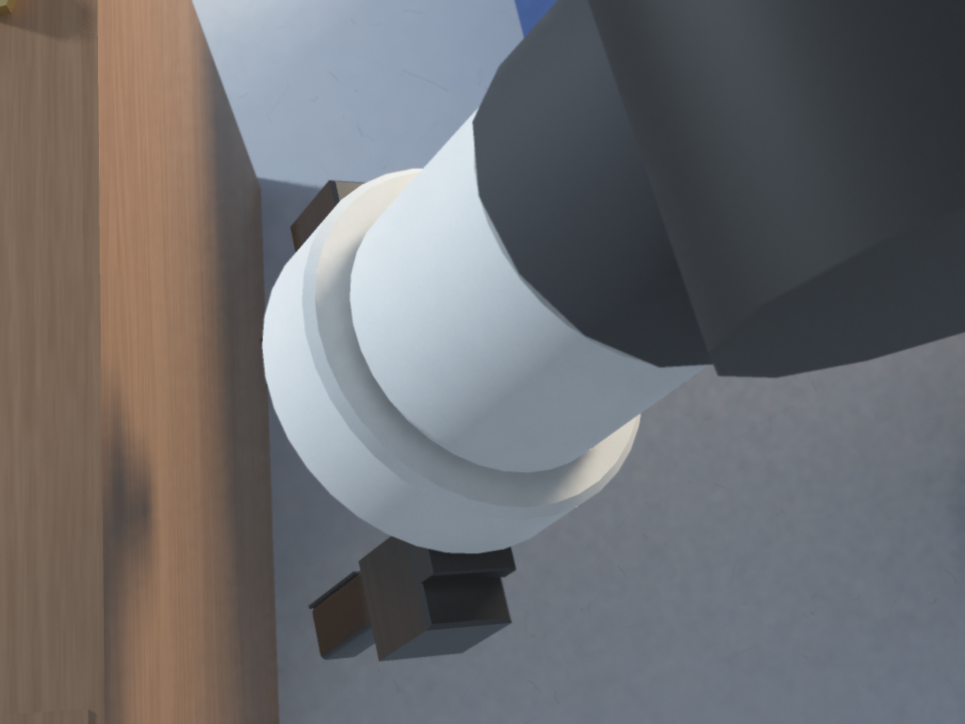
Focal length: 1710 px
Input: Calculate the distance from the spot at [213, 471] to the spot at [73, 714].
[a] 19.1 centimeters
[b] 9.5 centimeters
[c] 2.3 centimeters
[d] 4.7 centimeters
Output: [a] 19.1 centimeters
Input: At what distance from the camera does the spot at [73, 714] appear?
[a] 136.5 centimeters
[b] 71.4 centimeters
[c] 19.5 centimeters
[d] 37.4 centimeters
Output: [d] 37.4 centimeters
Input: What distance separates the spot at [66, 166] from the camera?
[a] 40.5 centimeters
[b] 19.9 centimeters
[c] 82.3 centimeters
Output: [a] 40.5 centimeters
